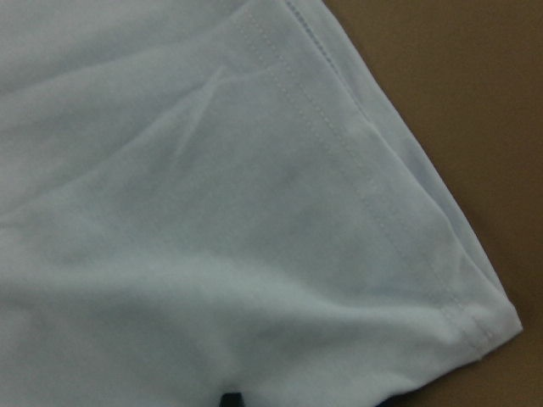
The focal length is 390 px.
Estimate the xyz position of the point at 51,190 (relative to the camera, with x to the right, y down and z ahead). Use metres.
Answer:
(-0.087, -0.005, 0.154)

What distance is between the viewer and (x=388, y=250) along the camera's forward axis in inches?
5.73

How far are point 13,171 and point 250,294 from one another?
0.349 ft

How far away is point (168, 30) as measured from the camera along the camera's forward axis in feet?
0.517

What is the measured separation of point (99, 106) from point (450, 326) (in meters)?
0.157

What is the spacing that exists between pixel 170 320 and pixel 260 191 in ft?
0.195

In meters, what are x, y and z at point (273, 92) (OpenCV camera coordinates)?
(0.000, -0.043, 0.153)

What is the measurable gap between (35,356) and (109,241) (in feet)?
0.172

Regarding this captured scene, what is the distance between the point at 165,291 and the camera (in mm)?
148

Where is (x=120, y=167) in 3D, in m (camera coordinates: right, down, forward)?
(-0.059, -0.014, 0.153)

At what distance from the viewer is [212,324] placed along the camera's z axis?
14.6 centimetres

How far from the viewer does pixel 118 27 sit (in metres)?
0.157

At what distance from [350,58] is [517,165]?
7.5cm

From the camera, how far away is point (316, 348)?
0.144 meters

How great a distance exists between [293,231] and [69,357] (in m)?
0.098

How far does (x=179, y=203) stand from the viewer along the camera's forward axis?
0.150 meters

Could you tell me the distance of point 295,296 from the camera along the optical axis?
146 mm

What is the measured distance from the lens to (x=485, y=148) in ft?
0.485
